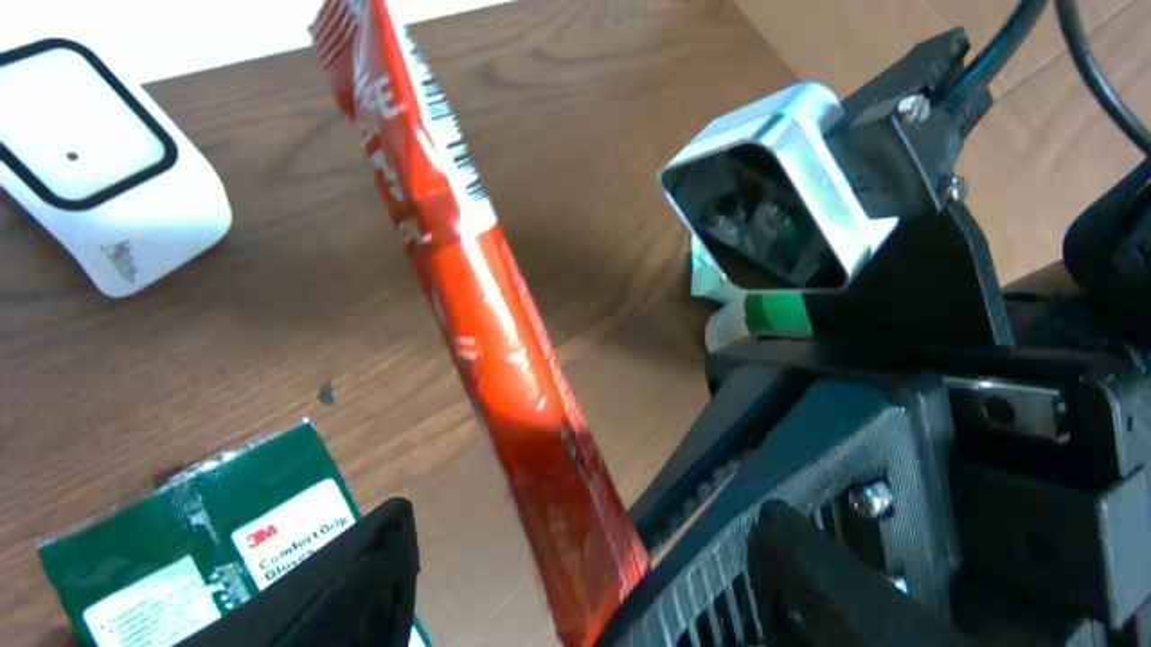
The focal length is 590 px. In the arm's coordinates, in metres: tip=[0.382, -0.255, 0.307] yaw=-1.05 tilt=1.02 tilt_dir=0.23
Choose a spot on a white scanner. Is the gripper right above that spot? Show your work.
White scanner: at (108, 171)
Going straight down, the gripper lands at: (571, 533)
Gap right in the picture ≈ -0.180 m
Gap up in the picture ≈ 0.213 m
Picture right, in the arm's axes = (cos(yaw), sin(yaw)) = (cos(-1.05), sin(-1.05)) = (0.498, -0.867)
Picture up, in the arm's axes = (-sin(yaw), cos(yaw)) = (0.867, 0.498)
Move = gap right * picture right + gap up * picture up = -0.180 * (0.498, -0.867) + 0.213 * (0.867, 0.498) = (0.095, 0.262) m
New position = tip + move = (0.382, -0.255) + (0.095, 0.262) = (0.477, 0.007) m
Length of the move = sqrt(0.095^2 + 0.262^2) = 0.279 m
Lined up (within 0.02 m)? 0.279 >= 0.02, so no
